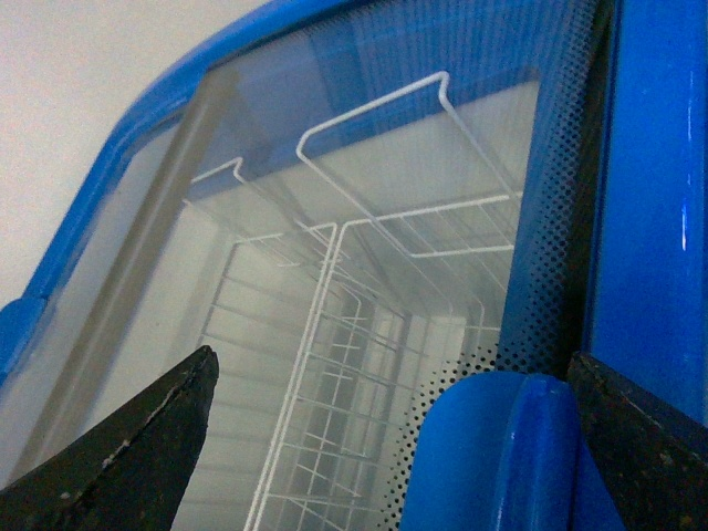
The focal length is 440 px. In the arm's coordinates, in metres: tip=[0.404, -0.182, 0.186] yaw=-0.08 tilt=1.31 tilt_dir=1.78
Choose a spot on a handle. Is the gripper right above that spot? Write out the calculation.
Handle: pixel (497, 454)
Going straight down, the gripper lands at: (454, 394)
Offset right in the picture ≈ 0.009 m
Offset up in the picture ≈ -0.016 m
Picture right, in the arm's axes = (cos(yaw), sin(yaw)) = (cos(-0.08), sin(-0.08)) = (0.997, -0.080)
Picture up, in the arm's axes = (-sin(yaw), cos(yaw)) = (0.080, 0.997)
Move = offset right * picture right + offset up * picture up = 0.009 * (0.997, -0.080) + (-0.016) * (0.080, 0.997) = (0.008, -0.017) m
New position = tip + move = (0.404, -0.182) + (0.008, -0.017) = (0.412, -0.199) m
Length of the move = sqrt(0.008^2 + (-0.017)^2) = 0.019 m
Lined up (within 0.02 m)? 0.019 < 0.02, so yes
